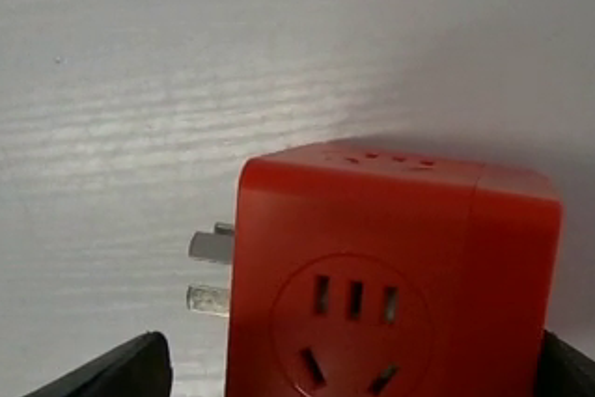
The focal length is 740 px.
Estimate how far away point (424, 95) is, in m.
0.176
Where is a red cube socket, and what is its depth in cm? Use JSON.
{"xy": [388, 297], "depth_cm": 13.0}
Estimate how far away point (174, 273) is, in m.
0.198
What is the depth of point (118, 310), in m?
0.204
